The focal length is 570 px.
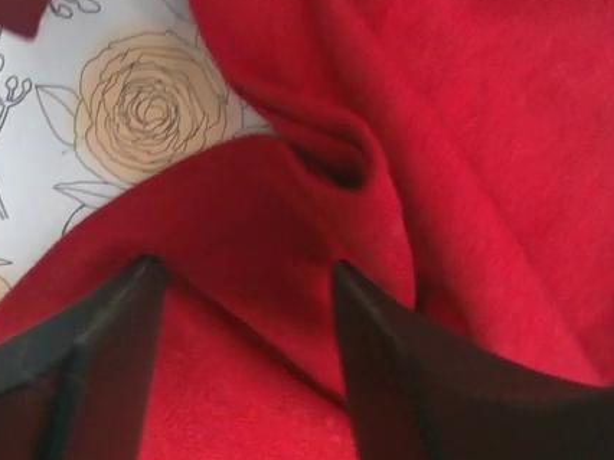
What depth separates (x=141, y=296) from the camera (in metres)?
0.120

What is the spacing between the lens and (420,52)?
13.6 centimetres

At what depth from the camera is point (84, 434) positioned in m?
0.080

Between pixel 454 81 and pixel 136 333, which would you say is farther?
pixel 454 81

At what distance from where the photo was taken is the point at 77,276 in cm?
14.1

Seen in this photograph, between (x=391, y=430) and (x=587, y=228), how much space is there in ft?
0.346

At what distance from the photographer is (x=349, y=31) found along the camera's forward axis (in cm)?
12.4

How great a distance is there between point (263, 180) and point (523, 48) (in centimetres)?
7.2

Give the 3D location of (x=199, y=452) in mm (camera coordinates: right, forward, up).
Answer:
(-32, 166, -65)

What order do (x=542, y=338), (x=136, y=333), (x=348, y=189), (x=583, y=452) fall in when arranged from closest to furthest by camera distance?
(x=583, y=452), (x=136, y=333), (x=348, y=189), (x=542, y=338)

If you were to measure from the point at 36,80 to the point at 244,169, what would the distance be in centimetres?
5.4

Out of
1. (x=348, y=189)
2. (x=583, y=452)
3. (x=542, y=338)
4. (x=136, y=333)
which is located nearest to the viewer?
(x=583, y=452)

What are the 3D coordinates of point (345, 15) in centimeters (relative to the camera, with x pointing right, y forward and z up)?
(0.8, 12.3, 4.7)

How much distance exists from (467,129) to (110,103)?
0.292ft

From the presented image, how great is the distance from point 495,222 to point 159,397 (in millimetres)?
101

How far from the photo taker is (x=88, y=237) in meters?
0.140

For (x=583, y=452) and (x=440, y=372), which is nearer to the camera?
(x=583, y=452)

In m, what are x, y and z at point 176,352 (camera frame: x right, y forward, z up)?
(-0.036, 0.153, -0.033)

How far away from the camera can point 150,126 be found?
13.5 cm

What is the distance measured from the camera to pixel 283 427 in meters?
0.166

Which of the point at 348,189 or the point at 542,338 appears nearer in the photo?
the point at 348,189

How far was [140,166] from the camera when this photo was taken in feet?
0.454
